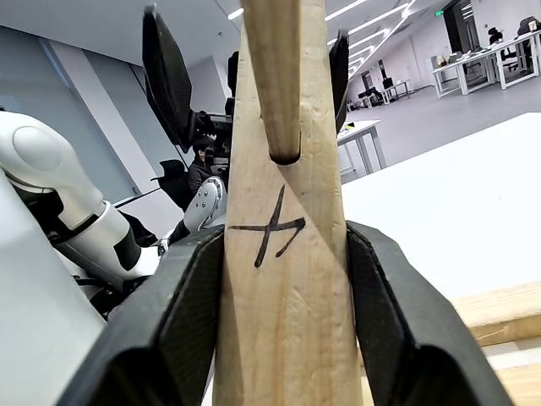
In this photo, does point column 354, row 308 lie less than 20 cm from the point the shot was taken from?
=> yes
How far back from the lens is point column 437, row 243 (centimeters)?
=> approx. 33.3 cm
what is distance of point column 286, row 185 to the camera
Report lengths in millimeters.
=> approx. 88 mm
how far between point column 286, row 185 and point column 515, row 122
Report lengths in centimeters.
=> approx. 77.0 cm
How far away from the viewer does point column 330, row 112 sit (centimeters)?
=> approx. 9.8 cm
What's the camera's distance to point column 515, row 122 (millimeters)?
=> approx. 592 mm
